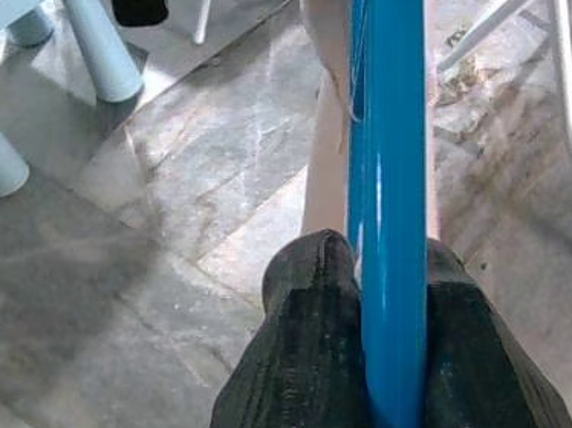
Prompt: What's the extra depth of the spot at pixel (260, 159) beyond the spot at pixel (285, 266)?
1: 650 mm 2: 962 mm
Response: 2: 962 mm

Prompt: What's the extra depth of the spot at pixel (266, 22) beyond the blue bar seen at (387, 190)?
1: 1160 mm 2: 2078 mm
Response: 1: 1160 mm

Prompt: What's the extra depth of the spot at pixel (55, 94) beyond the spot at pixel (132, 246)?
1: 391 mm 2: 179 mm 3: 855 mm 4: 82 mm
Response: 2: 179 mm

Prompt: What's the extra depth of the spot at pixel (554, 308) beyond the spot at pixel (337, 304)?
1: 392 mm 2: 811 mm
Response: 2: 811 mm

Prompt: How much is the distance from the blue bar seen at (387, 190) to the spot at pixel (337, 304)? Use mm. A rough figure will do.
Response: 14 mm

